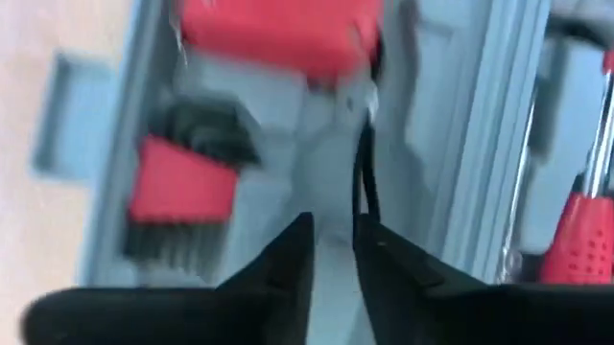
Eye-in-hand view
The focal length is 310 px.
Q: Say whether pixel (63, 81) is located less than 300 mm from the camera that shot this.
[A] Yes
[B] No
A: [A]
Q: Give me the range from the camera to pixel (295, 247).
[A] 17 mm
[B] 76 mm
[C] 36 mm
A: [B]
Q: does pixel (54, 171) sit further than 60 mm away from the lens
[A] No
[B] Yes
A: [B]
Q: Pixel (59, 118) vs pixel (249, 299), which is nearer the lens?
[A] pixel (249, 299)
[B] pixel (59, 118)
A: [A]
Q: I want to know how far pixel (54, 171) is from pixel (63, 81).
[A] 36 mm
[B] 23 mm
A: [A]
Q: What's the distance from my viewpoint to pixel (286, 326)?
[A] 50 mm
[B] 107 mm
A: [A]
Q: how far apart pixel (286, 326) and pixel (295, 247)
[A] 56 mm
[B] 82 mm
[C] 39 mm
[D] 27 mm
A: [D]
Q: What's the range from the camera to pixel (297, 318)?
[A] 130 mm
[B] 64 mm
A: [B]
